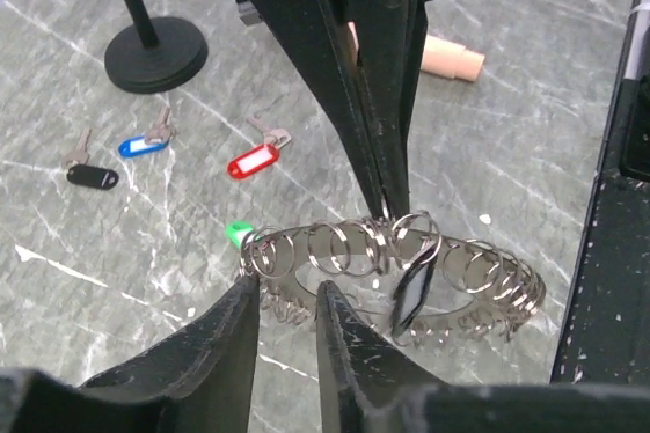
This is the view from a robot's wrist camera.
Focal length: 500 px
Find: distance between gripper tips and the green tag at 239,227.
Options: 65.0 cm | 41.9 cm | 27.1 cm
27.1 cm
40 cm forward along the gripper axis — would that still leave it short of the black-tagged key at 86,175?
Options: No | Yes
No
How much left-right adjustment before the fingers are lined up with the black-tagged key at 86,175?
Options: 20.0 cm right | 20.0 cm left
20.0 cm left
